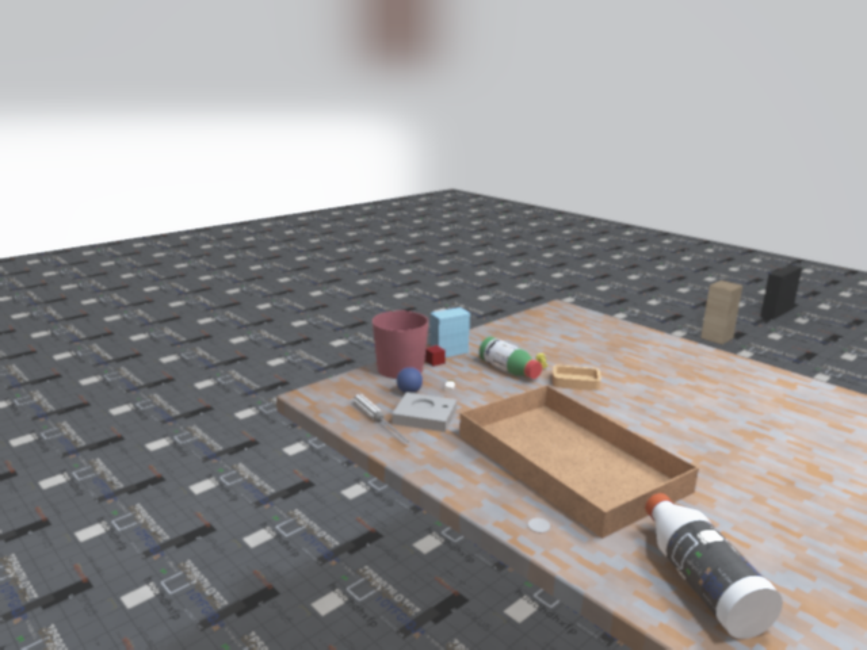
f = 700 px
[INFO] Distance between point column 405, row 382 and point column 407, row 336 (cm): 8.2
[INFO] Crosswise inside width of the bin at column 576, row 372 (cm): 4.2
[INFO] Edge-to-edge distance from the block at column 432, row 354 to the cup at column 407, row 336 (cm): 1.2
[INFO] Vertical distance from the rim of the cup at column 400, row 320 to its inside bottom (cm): 8.3
